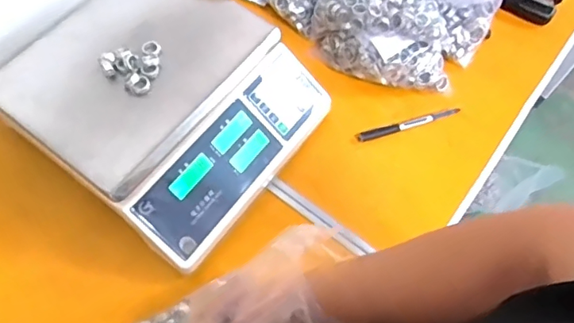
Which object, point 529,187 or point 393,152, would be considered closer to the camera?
point 393,152

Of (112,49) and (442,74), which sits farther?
(442,74)

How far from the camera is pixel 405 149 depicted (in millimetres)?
702

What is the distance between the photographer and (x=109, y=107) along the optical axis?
1.921ft

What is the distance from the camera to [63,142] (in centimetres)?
56.2

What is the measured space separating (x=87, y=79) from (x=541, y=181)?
1037 mm

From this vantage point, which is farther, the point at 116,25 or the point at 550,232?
the point at 116,25

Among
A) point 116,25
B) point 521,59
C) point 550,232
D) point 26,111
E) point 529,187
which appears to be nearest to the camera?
point 550,232

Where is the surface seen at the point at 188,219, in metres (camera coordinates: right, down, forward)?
(-0.112, 0.065, 0.595)

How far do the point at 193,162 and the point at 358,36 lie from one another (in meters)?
0.280

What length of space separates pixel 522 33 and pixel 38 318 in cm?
76.6

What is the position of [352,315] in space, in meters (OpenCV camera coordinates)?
(0.051, 0.120, 0.412)

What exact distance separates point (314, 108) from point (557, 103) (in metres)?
1.201

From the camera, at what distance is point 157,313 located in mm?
588

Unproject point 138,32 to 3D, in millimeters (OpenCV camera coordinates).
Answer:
(-180, -156, 625)

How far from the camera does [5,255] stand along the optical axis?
2.054 ft

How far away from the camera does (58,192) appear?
25.76 inches

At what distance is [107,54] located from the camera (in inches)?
23.59

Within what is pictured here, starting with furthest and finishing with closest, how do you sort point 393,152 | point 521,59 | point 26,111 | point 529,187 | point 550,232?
point 529,187 > point 521,59 > point 393,152 > point 26,111 > point 550,232

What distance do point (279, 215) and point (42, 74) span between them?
1.068 feet

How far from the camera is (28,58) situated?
61.5 cm

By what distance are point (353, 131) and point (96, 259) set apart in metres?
0.363

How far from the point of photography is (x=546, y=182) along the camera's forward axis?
1207 mm
